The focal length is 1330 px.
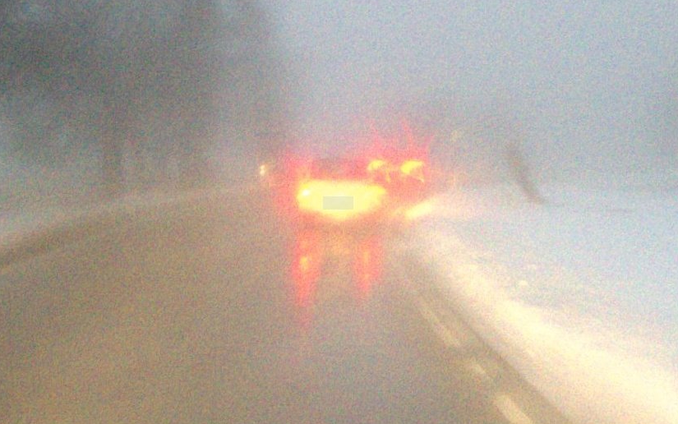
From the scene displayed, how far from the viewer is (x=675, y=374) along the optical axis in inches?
345

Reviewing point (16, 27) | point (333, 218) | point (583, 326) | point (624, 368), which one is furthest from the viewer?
point (333, 218)

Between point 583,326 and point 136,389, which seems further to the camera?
point 583,326

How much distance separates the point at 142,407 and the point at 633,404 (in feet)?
10.0

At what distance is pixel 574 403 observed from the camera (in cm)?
857

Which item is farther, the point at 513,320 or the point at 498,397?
the point at 513,320

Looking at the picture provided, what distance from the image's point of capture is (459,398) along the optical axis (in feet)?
27.1

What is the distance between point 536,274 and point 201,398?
28.7 ft

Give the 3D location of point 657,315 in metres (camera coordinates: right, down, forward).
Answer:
(2.96, 0.91, 12.56)

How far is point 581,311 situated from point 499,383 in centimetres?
348

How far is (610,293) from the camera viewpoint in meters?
14.9

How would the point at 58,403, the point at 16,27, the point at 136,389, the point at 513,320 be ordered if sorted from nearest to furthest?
the point at 58,403, the point at 136,389, the point at 513,320, the point at 16,27

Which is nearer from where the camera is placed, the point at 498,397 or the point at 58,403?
the point at 58,403

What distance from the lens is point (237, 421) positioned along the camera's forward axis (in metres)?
7.56

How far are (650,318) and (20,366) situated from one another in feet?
19.0

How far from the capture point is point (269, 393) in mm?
8327

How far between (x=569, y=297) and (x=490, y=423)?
6423mm

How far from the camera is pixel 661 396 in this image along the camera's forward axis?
27.2ft

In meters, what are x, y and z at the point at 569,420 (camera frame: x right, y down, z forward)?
(1.32, 1.14, 7.80)

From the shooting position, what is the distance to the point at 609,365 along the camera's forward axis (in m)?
9.40

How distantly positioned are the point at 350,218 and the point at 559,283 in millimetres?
10931

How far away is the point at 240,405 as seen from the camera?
7855 millimetres

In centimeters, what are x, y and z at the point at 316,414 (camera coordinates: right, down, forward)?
(-13, 111, 771)
